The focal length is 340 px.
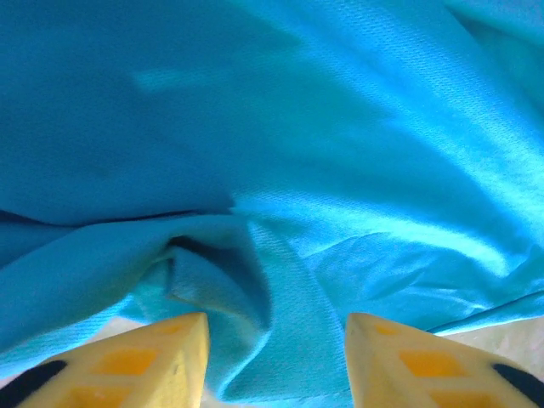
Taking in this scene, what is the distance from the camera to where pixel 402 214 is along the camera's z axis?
7.15 inches

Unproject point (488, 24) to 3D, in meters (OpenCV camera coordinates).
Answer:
(0.101, -0.084, 0.154)

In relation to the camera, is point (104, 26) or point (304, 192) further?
point (304, 192)

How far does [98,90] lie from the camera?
0.375 ft

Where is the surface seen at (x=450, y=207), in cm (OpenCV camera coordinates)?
(10.4, 0.2, 19.4)

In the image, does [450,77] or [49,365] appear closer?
[49,365]

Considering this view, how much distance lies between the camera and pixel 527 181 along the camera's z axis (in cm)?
19.3

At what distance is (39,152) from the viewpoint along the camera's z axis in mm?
112

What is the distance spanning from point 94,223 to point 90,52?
0.193 feet

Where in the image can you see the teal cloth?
(256,280)

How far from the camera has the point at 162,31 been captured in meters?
0.11

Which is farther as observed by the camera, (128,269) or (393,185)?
(393,185)

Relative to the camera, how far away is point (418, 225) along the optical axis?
0.19 meters

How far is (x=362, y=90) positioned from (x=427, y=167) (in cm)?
6.0

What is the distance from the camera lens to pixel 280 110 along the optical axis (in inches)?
5.55

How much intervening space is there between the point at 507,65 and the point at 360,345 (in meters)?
0.17

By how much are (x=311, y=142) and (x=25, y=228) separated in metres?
0.12

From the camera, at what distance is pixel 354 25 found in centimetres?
12.9
